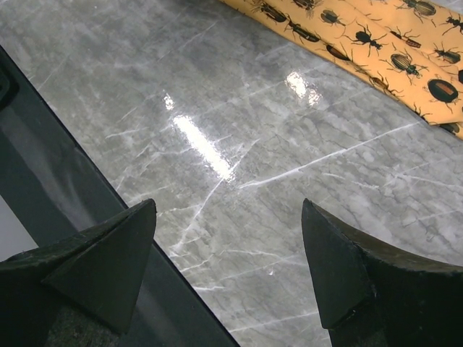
> what sideways move puts the gripper in line with the long mustard-gold fabric necktie near (x=401, y=45)? Tell me briefly.
Something like 13.3 cm right.
> Robot self-check: advance 20 cm in gripper direction; still short of the long mustard-gold fabric necktie near (x=401, y=45)? Reply YES or NO.
NO
